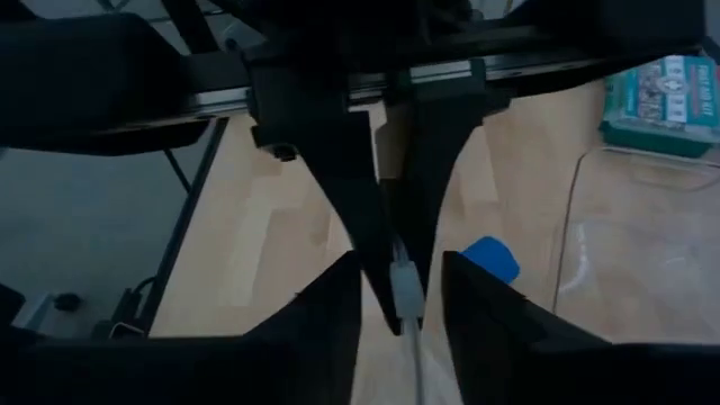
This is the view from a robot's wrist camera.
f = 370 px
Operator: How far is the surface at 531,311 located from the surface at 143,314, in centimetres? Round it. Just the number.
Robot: 49
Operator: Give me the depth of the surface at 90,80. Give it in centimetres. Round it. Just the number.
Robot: 8
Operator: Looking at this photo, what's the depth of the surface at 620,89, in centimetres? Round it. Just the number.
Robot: 48
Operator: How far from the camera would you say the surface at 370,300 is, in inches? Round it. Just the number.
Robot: 16
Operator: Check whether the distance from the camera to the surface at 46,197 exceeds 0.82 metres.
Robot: yes
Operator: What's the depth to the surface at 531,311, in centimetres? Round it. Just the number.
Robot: 7
